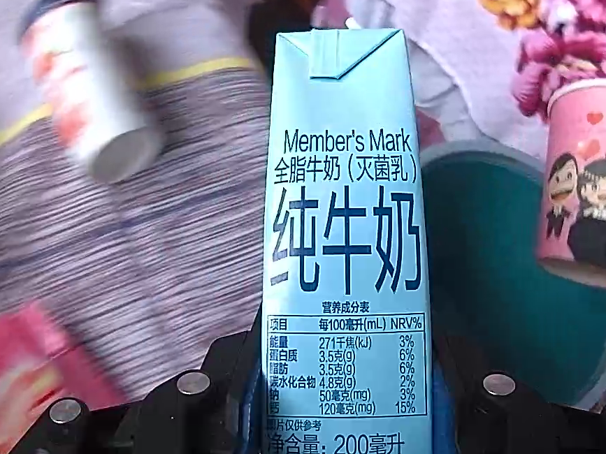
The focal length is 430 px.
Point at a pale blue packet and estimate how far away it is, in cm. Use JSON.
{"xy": [344, 306], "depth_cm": 8.8}
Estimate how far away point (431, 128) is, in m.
0.574
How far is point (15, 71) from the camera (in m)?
0.216
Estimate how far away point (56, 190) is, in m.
0.185
